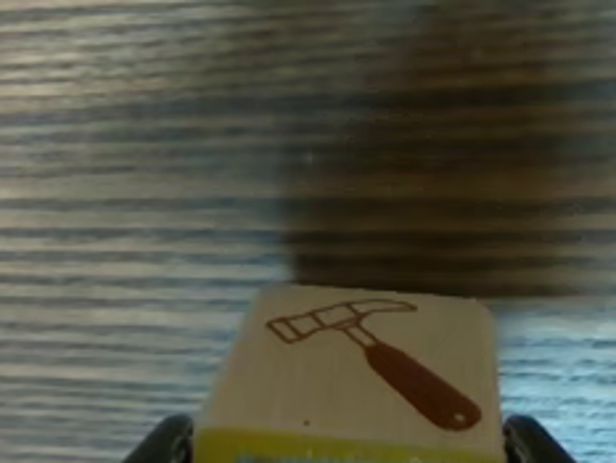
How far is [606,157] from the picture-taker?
0.359 ft

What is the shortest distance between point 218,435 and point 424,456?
0.065 ft

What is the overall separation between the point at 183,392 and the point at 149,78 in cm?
4.8

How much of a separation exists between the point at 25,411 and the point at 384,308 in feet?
0.218

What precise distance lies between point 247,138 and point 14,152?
0.035 m

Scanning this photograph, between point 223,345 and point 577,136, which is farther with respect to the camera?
point 223,345

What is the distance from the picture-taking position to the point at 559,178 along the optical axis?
0.112 meters

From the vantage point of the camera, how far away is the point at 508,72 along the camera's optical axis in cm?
10.9

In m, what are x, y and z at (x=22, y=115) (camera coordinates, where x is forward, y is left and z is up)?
(0.125, 0.041, 0.017)

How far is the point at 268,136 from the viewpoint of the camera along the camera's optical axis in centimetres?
11.8

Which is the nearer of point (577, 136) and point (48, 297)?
point (577, 136)

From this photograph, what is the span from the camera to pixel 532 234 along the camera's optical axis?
0.115 metres

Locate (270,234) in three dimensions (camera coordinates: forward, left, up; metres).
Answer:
(0.122, 0.005, 0.000)

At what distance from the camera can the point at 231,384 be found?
0.092 m

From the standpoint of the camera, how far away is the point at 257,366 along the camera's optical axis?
95mm

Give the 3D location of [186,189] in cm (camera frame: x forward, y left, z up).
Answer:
(12.3, 1.7, 0.6)

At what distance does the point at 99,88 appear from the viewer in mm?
121

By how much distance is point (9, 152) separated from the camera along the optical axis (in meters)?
0.127
